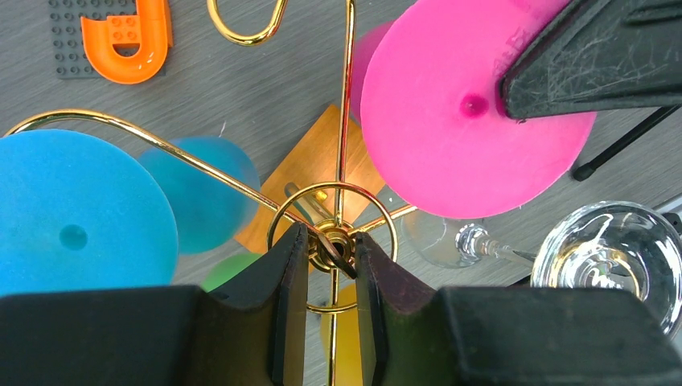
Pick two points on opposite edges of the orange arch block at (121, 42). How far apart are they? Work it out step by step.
Actual size ~ 10.1 cm
Endpoints: (84, 46), (172, 38)
Apparent size = sqrt((172 - 84)**2 + (46 - 38)**2) = 88 px
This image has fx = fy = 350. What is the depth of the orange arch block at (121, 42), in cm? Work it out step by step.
Distance = focal length * actual size / apparent size = 350 * 10.1 / 88 = 40.2 cm
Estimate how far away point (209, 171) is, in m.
0.14
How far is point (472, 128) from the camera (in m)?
0.11
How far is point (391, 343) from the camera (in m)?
0.05
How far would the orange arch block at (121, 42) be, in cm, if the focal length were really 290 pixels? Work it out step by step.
Distance = focal length * actual size / apparent size = 290 * 10.1 / 88 = 33.3 cm
